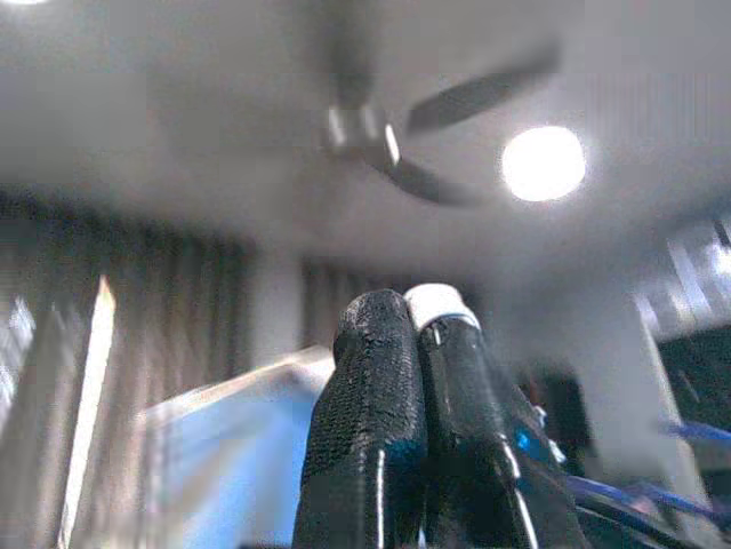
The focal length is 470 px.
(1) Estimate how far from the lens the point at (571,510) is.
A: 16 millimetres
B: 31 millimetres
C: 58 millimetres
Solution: C
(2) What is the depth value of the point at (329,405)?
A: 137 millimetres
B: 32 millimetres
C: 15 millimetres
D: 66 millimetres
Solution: D
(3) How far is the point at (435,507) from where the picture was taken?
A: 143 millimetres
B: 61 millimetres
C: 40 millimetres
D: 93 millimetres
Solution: B
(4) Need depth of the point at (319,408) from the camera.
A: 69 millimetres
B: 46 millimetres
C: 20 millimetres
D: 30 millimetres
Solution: A
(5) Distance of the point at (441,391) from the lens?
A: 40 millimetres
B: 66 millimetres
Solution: B
